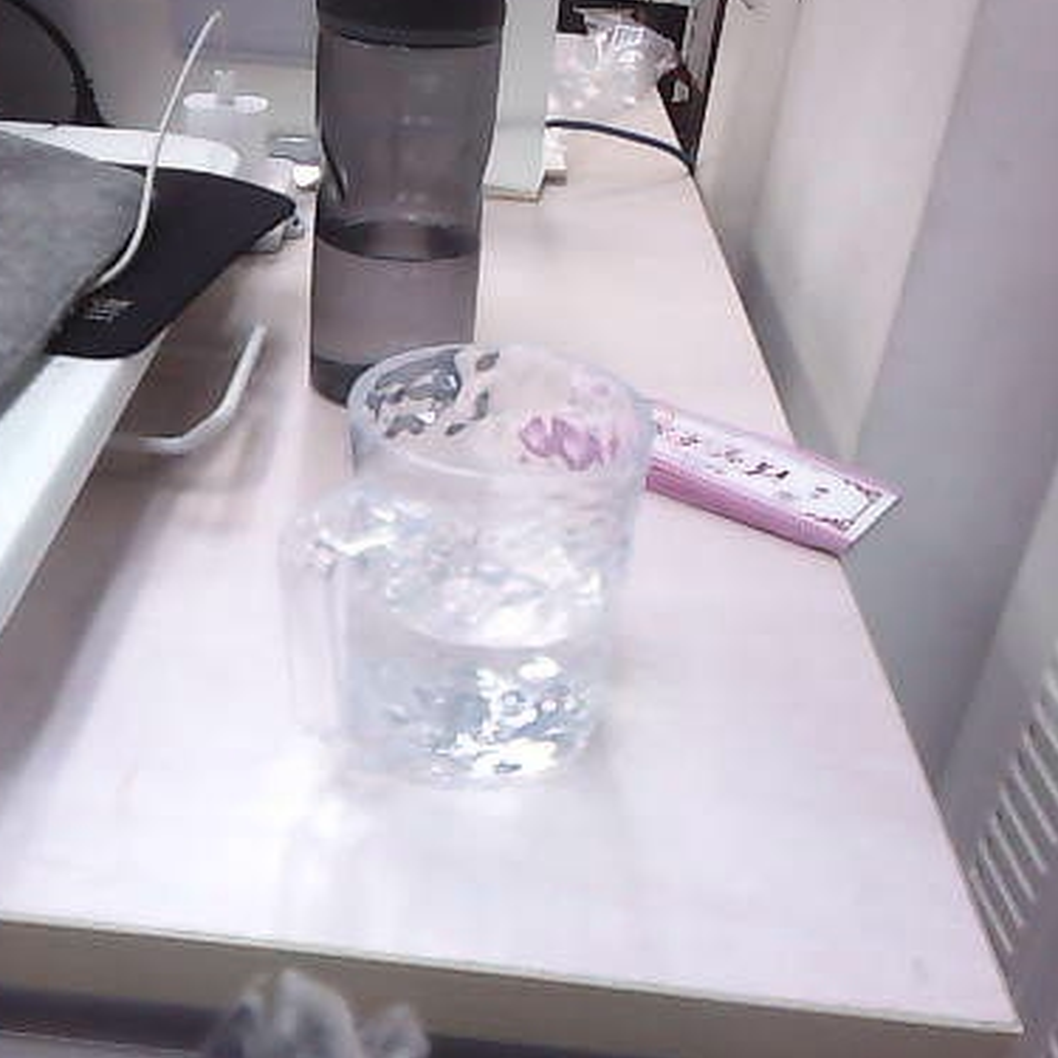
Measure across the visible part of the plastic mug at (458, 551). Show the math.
Real size ≈ 12.4 cm
Edge pixels: (419, 781), (493, 347)
Size in the image = √((493 − 419)² + (781 − 347)²) = 440 px
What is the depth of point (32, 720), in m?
0.363
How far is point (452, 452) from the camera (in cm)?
37.1
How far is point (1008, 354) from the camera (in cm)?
51.4
